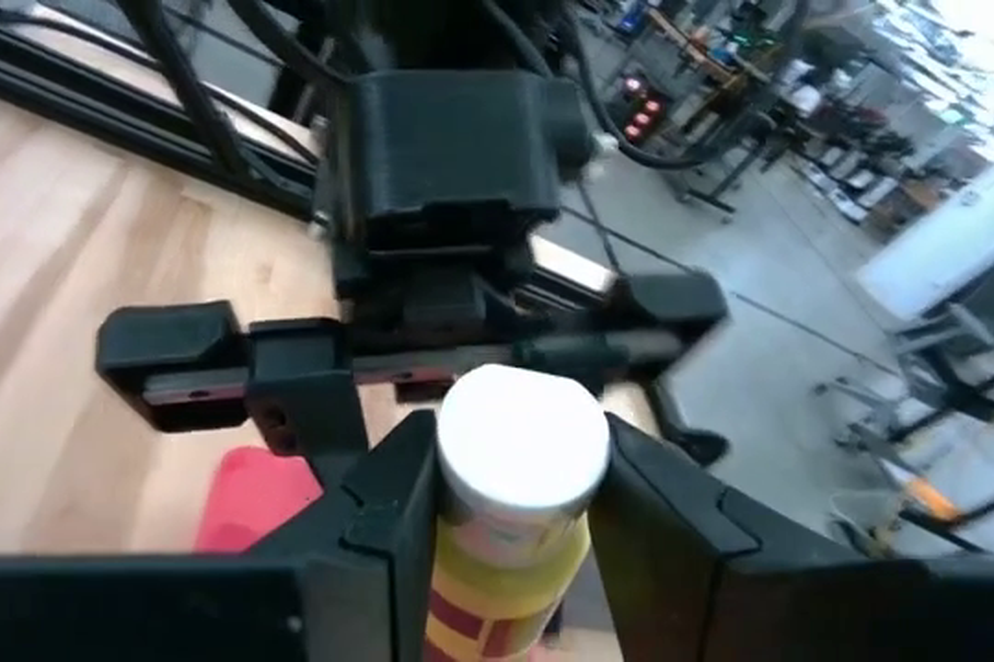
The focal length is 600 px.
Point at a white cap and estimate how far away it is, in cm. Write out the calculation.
Position in the image: (520, 422)
Edges: (523, 370), (523, 565)
Apparent size = 565 - 370 = 195 px
True size ≈ 3.1 cm
Depth = focal length * true size / apparent size = 600 * 3.1 / 195 = 9.5 cm
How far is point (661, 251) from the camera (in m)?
3.70
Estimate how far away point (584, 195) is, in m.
3.65
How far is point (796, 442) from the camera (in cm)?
295.0
